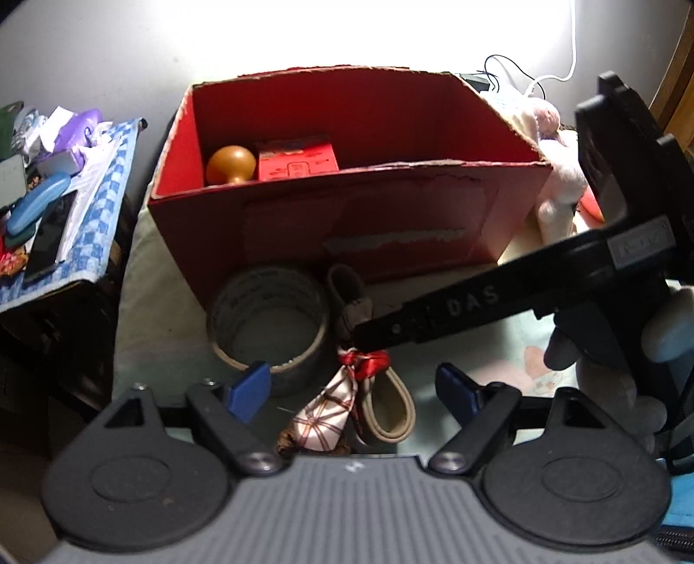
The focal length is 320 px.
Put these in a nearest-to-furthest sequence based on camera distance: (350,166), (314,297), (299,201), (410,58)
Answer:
(299,201), (314,297), (350,166), (410,58)

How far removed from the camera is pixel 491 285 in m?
0.107

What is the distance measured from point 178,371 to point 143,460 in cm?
21.0

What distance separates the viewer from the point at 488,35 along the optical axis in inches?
22.99

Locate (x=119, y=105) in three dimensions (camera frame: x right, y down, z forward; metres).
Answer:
(-0.542, -0.416, 0.493)

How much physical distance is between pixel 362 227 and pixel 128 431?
0.617 feet

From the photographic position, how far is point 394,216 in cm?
21.8

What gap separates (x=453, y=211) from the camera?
230mm

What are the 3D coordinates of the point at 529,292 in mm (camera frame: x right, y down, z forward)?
(58, 1, 98)

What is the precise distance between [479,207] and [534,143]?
84 mm

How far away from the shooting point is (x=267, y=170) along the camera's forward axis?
29.8cm

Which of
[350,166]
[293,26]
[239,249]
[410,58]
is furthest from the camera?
[410,58]

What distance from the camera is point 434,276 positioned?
303mm

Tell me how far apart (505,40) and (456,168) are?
2.544 feet

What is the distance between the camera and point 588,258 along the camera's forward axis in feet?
0.284

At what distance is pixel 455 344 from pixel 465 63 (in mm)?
766

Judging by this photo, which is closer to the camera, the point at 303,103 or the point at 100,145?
the point at 303,103

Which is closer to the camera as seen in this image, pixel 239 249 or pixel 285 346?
pixel 239 249

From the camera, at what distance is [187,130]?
24.0 centimetres

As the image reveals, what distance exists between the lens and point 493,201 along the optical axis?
232mm

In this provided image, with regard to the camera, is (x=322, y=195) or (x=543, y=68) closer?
(x=322, y=195)

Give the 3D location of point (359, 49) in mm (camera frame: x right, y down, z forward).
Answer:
(2, -536, 582)

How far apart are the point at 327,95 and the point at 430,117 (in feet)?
0.440
